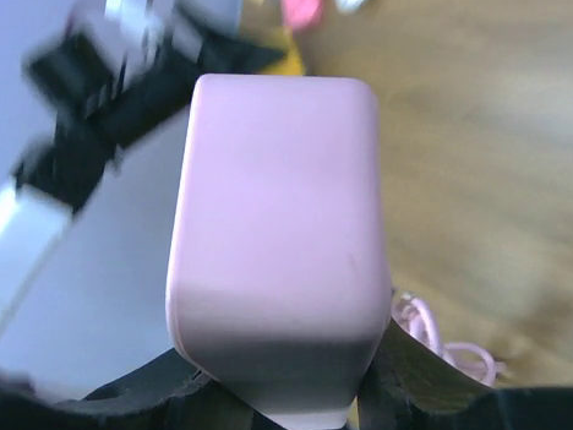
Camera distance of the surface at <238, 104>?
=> 7.7cm
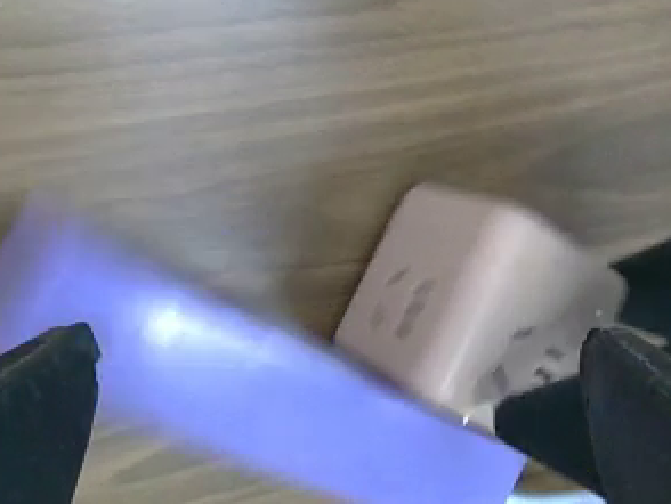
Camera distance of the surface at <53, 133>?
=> 23.2cm
